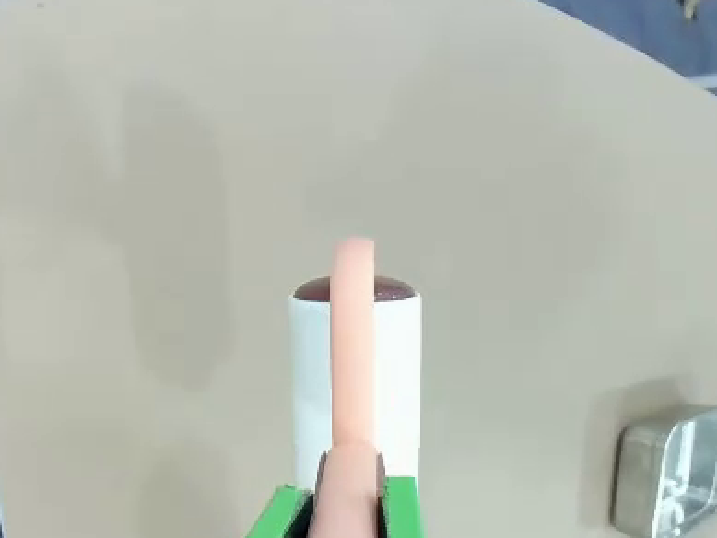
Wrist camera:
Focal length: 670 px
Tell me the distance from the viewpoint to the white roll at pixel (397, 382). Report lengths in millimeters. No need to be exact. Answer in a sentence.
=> The white roll at pixel (397, 382) sits about 196 mm away.
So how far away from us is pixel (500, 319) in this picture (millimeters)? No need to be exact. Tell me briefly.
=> About 476 mm from the camera.
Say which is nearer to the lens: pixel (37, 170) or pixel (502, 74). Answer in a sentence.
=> Pixel (37, 170) is closer.
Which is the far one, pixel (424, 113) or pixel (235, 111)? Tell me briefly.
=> pixel (424, 113)
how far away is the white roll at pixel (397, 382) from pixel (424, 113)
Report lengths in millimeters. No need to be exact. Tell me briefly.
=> Around 270 mm, point to point.
